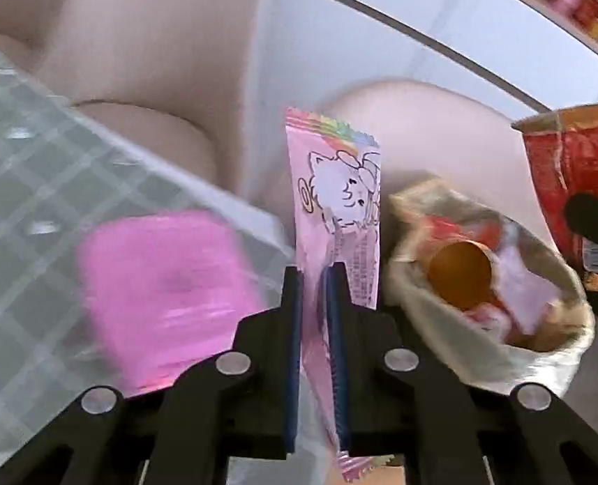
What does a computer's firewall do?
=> Blocks unwanted network traffic.
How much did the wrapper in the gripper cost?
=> Can't tell from the photo.
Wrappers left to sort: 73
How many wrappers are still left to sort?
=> 73 wrappers
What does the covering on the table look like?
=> It is a grey-green covering with a pattern of crossing lighter lines.
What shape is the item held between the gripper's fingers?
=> It is long, narrow and flat, like a thin strip.
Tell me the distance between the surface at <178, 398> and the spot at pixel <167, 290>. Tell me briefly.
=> Approximately 0.134 meters.
